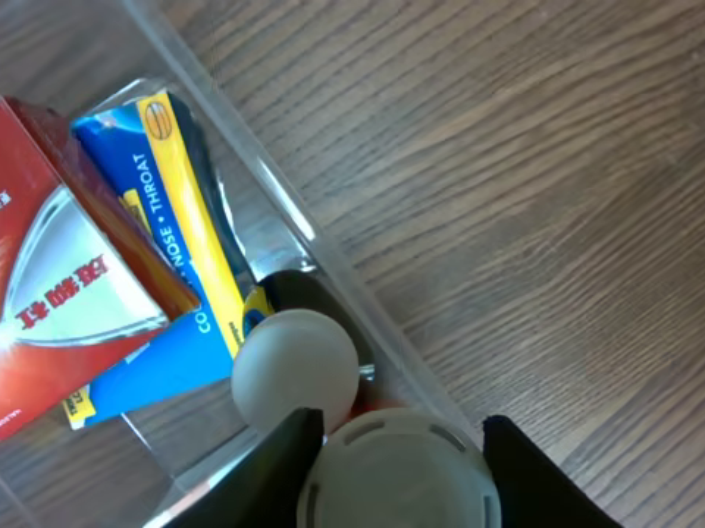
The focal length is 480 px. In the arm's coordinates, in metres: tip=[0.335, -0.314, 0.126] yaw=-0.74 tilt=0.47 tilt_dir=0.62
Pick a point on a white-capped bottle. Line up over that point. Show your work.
White-capped bottle: at (389, 455)
Going straight down, the gripper lands at: (395, 434)
Gap right in the image ≈ -0.003 m
Gap up in the image ≈ 0.005 m (as if seen from straight overhead; perspective puts the point's pixel below the landing spot)
Image right, in the arm's axes = (cos(yaw), sin(yaw)) = (cos(-0.74), sin(-0.74)) = (0.738, -0.674)
Image up, in the arm's axes = (-sin(yaw), cos(yaw)) = (0.674, 0.738)
Move = gap right · image right + gap up · image up = -0.003 · (0.738, -0.674) + 0.005 · (0.674, 0.738) = (0.001, 0.006) m
Target = tip + move = (0.335, -0.314) + (0.001, 0.006) = (0.336, -0.308) m
Distance to move = √(0.001² + 0.006²) = 0.006 m
Lined up to begin with (within 0.02 m)? 0.006 < 0.02, so yes
